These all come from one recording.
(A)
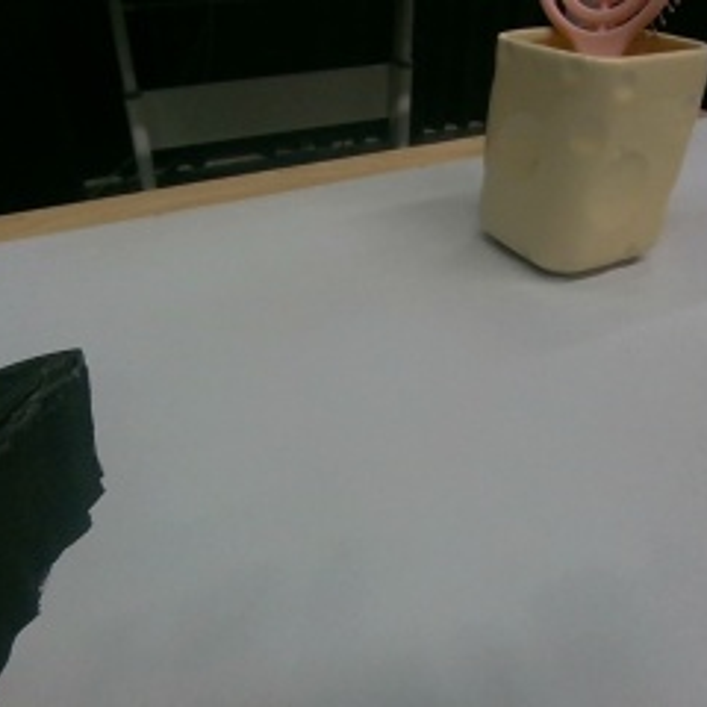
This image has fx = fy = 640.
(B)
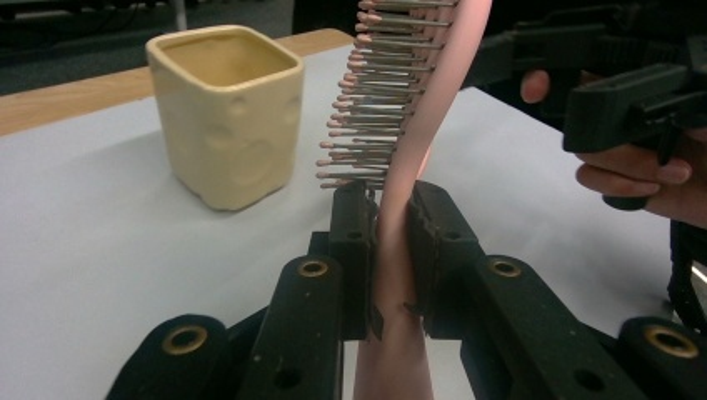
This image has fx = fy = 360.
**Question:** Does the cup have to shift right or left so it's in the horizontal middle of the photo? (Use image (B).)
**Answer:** right

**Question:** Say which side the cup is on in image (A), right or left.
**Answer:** right

